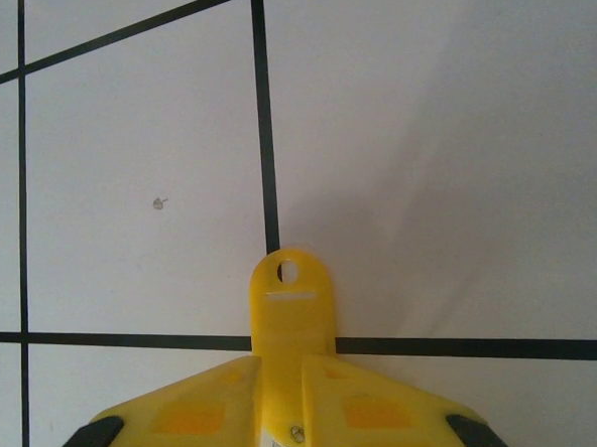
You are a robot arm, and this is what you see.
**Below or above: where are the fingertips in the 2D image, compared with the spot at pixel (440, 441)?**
above

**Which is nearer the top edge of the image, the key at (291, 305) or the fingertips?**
the key at (291, 305)

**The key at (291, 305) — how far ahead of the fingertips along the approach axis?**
13 mm

